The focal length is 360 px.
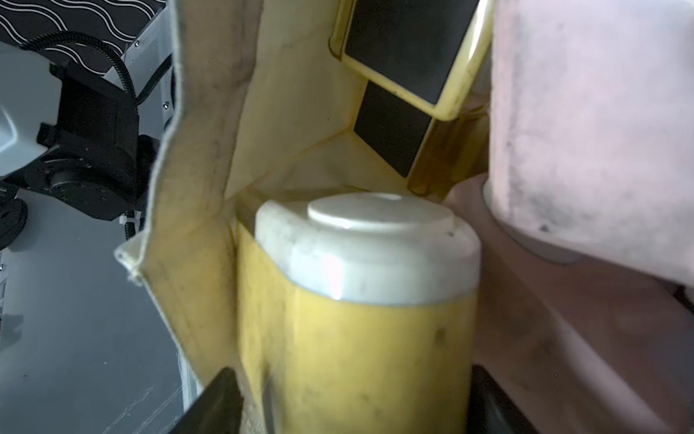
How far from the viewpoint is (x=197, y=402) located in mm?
82

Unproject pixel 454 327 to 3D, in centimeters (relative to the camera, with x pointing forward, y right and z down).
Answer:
(7.5, 2.2, 2.0)

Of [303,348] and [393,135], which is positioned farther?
[393,135]

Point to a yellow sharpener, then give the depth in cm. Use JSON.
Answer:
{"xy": [354, 327], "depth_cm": 7.2}

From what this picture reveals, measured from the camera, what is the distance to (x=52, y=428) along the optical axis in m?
0.438

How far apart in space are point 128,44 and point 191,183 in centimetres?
55.3

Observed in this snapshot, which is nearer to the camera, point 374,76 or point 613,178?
point 613,178

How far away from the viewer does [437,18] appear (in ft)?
0.372

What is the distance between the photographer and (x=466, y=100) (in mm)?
120

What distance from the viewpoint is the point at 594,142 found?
0.061 metres

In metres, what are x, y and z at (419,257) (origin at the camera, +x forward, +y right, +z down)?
(0.072, 0.014, 0.007)

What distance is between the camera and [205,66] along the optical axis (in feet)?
0.252

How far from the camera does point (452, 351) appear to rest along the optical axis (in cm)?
7.6

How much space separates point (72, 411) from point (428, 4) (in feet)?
1.699

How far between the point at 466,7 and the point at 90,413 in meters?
0.490

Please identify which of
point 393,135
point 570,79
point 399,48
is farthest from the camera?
point 393,135

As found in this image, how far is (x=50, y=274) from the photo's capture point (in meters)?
0.510
